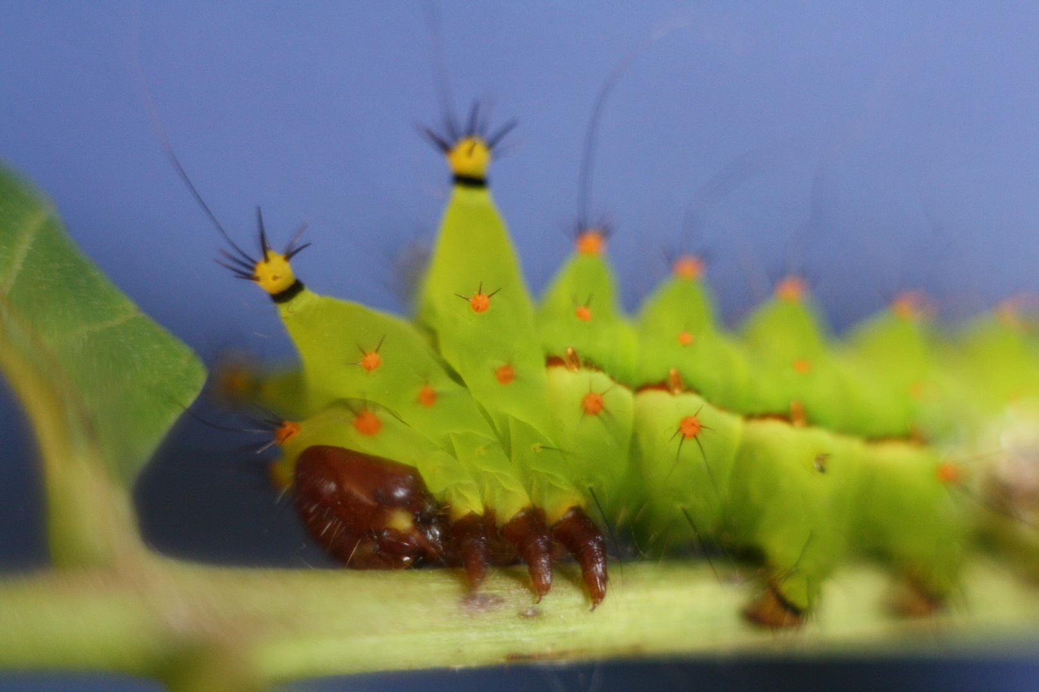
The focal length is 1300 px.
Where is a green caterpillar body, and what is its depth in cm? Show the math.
Pixel: (650, 412)
Edges: (301, 356), (981, 443)
Apparent span = √((981 − 301)² + (443 − 356)²) = 686 px
Actual span ≈ 2.7 cm
Distance = focal length × actual span / apparent span = 1300 × 2.7 / 686 = 5.1 cm
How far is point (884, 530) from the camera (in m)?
0.055
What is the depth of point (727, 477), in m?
0.052
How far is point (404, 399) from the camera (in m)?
0.048
